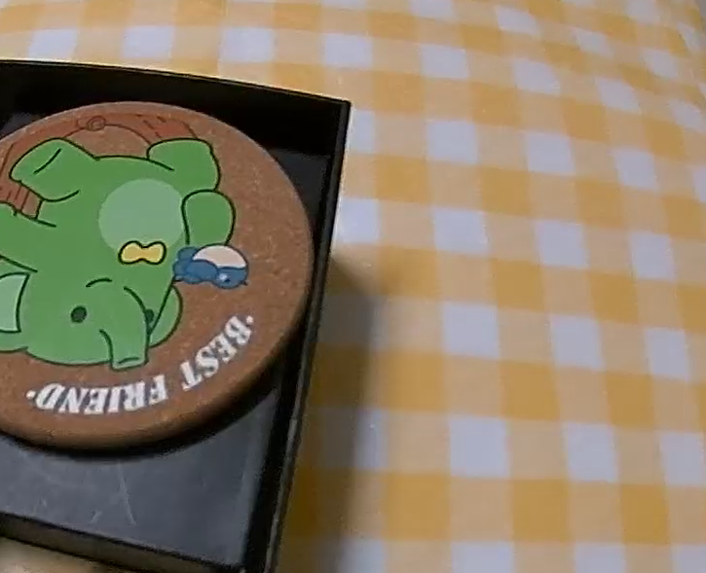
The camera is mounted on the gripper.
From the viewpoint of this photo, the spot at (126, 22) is 279 millimeters away.
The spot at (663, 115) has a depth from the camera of 303 millimeters.
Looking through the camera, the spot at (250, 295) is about 162 millimeters away.
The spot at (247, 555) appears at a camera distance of 141 millimeters.
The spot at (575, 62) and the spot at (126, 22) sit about 192 millimeters from each other.
